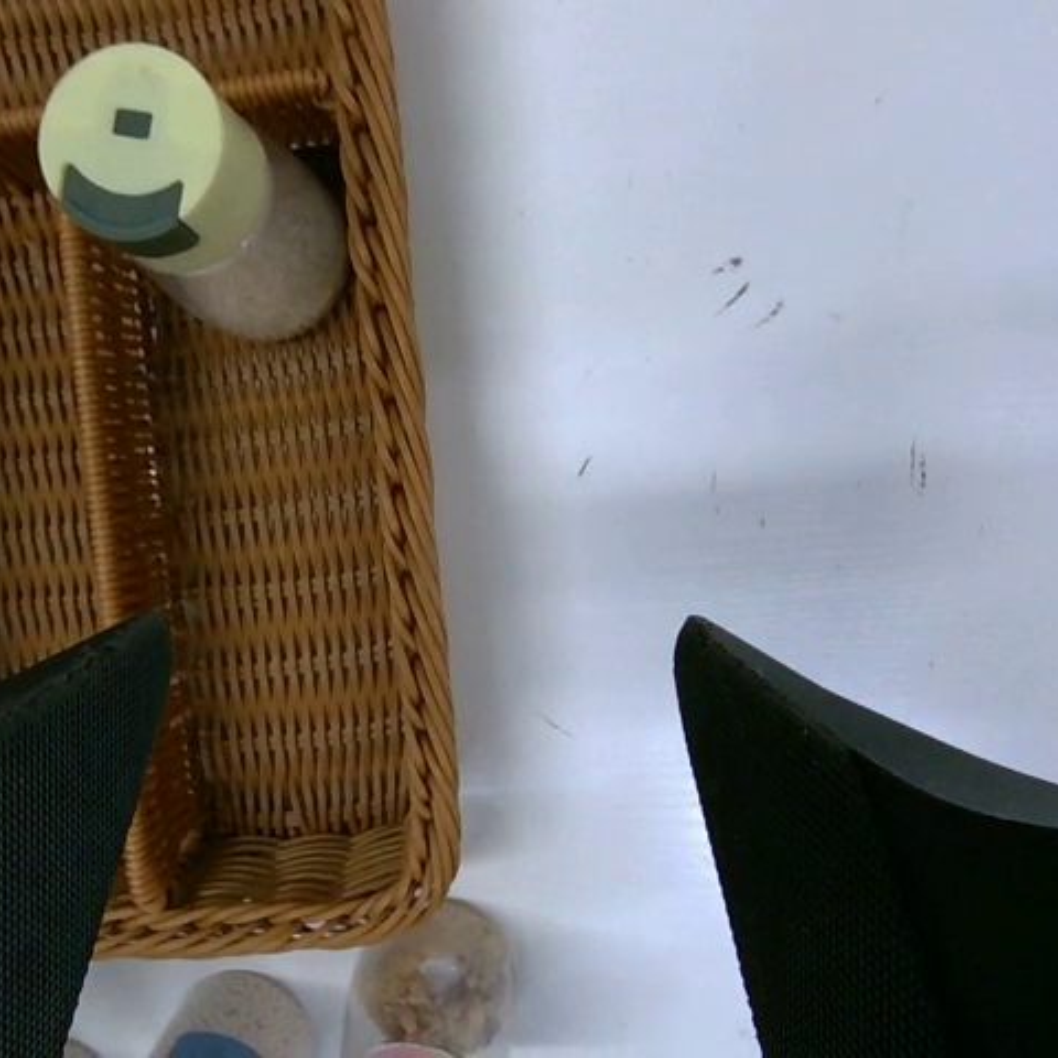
How much jaw opening does the bottle near (153,164) require?
(A) 2.7 centimetres (B) 4.5 centimetres
B
Give an estimate of the overall length of the bottle near (153,164).
(A) 15.4 centimetres (B) 10.7 centimetres
B
How far is it from the bottle near (153,164) over to the wicker tray near (40,457)?
(A) 66.0 centimetres (B) 15.8 centimetres (C) 7.7 centimetres (D) 32.3 centimetres
B
Camera distance of the bottle near (153,164)?
(A) 20.5 centimetres (B) 12.2 centimetres (C) 4.4 centimetres (D) 7.3 centimetres
A
Distance of the wicker tray from the lens?
(A) 32.4 centimetres (B) 20.4 centimetres
A
